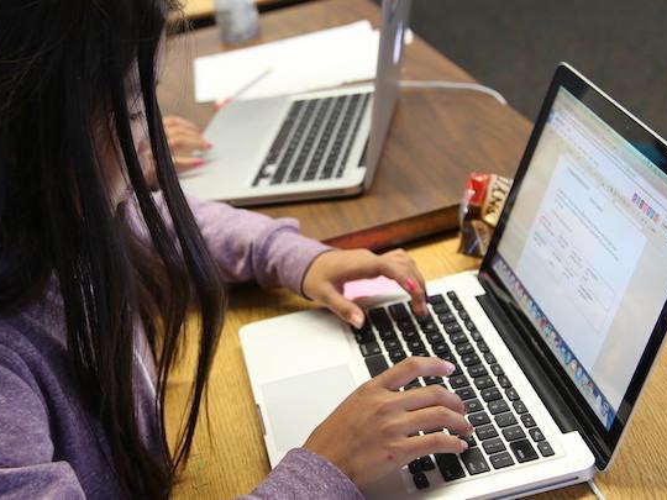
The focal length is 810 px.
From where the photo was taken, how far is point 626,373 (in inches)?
24.2

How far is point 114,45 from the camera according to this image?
562 millimetres

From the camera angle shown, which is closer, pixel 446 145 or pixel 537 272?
pixel 537 272

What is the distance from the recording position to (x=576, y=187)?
72 cm

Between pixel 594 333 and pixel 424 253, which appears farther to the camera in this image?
pixel 424 253

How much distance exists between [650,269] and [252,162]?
25.1 inches

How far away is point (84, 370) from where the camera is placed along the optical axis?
0.66 m

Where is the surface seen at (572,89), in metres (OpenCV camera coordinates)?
(0.22, -0.15, 0.74)

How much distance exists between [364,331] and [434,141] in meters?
0.42

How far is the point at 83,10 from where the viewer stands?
1.77ft

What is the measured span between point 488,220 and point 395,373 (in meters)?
0.29

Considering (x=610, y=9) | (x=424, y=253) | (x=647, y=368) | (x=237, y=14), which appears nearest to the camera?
(x=647, y=368)

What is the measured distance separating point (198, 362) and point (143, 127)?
0.77 feet

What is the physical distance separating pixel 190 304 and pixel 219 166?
0.35 metres

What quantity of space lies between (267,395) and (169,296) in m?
0.13

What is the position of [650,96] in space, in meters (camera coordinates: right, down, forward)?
(1.04, -0.50, 2.68)

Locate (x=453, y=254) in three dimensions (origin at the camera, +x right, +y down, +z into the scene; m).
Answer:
(0.14, 0.01, 0.96)

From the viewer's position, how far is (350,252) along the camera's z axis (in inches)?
34.7

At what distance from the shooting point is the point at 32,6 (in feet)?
1.72

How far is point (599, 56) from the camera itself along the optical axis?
9.72 feet

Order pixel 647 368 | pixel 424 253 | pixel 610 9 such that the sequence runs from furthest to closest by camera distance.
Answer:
pixel 610 9
pixel 424 253
pixel 647 368

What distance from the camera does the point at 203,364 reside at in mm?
730

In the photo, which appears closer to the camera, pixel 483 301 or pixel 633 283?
pixel 633 283
